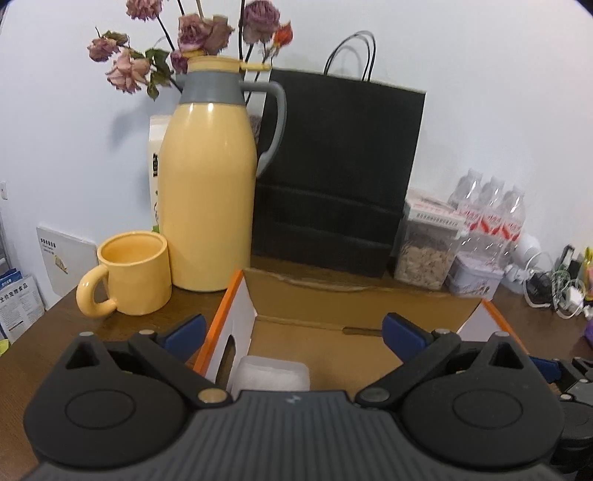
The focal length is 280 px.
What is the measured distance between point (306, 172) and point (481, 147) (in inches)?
14.94

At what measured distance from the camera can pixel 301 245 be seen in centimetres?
48.1

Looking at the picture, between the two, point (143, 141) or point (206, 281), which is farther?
point (143, 141)

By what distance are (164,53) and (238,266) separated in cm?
40.4

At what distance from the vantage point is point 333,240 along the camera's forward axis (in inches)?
18.41

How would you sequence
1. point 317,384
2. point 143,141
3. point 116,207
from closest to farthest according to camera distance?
1. point 317,384
2. point 143,141
3. point 116,207

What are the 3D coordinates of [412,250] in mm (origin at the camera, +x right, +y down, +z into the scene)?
(201, 6, 443)

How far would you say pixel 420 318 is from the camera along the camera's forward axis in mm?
329

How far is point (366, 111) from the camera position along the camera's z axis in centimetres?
38.2

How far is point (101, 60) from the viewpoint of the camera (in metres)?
0.34

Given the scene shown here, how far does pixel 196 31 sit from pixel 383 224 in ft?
1.35

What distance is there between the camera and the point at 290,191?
17.84 inches

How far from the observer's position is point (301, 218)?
46.6cm

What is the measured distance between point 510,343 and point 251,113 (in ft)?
1.76

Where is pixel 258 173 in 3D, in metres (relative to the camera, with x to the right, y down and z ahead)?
(-0.047, -0.095, 0.345)

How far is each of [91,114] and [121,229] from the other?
354 mm

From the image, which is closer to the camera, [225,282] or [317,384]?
[317,384]

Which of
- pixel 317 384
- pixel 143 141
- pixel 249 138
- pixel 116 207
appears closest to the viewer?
pixel 317 384

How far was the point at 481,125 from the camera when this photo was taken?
435mm

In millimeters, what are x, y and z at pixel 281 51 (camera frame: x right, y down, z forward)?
(-26, -386, 445)

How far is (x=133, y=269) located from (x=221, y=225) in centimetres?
12.6

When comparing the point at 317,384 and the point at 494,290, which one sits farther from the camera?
the point at 494,290

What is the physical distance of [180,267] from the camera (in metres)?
0.35
